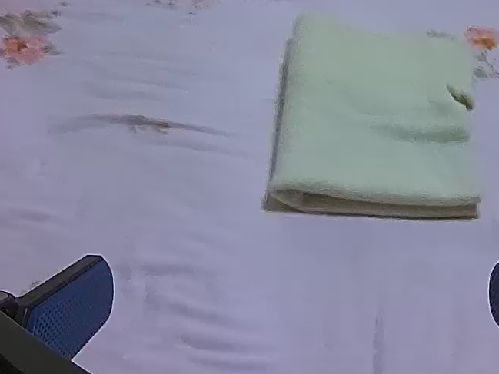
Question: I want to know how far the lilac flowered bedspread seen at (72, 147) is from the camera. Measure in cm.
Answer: That's 55.2 cm.

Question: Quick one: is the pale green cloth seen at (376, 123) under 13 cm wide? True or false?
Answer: False.

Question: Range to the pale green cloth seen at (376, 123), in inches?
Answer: About 22.6 in.

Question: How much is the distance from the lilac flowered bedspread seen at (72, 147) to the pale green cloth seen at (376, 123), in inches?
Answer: 12.2 in or so.

